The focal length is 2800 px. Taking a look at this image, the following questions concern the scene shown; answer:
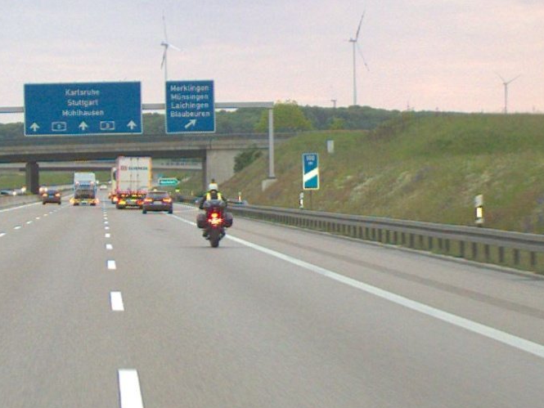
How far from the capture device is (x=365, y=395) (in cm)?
2049

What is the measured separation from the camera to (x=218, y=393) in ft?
67.8

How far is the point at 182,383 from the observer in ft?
71.5

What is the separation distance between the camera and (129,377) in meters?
22.2

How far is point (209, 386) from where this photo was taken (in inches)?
834

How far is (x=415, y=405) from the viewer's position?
64.6 ft

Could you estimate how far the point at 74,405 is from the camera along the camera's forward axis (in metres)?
19.2

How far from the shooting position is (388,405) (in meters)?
19.6
